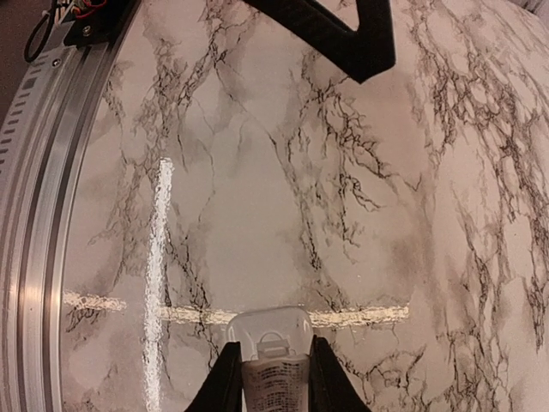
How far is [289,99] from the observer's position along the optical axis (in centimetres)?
22.2

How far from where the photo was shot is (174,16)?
0.255 meters

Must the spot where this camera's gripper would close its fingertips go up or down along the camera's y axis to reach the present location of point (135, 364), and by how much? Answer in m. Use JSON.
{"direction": "down", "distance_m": 0.051}

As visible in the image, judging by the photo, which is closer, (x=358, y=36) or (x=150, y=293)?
(x=358, y=36)

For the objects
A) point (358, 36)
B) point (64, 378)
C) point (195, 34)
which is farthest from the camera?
point (195, 34)

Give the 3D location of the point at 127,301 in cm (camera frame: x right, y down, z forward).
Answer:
(-9.1, 6.3, 17.0)

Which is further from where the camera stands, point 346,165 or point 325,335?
point 346,165

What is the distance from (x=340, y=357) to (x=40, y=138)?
29.5 cm

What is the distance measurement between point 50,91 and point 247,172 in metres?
0.221

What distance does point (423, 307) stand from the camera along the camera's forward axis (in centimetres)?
17.4

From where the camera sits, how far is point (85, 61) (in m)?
0.235

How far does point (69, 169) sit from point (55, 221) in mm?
43

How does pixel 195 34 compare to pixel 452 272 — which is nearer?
pixel 452 272

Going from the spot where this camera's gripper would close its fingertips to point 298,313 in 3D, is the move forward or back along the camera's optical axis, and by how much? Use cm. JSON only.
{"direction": "forward", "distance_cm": 6.5}

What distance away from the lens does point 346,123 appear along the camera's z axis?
0.217 m

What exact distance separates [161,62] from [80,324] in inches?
8.76

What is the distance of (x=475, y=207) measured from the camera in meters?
0.199

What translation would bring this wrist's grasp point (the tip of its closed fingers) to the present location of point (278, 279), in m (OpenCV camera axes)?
(0.004, -0.005, 0.085)

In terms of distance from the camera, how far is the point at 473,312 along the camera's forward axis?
17.3 cm

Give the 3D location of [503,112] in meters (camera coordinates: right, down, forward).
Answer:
(0.251, -0.097, 0.234)

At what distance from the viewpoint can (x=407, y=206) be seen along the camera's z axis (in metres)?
0.197

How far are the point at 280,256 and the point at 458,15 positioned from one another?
39.8cm

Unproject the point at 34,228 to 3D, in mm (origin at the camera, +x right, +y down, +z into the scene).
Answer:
(-183, 19, 182)

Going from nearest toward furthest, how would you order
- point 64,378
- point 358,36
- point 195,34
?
point 358,36 < point 64,378 < point 195,34

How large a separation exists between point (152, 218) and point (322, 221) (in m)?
0.114

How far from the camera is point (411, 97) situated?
22.9 centimetres

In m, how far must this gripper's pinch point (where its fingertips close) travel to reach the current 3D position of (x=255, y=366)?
0.009
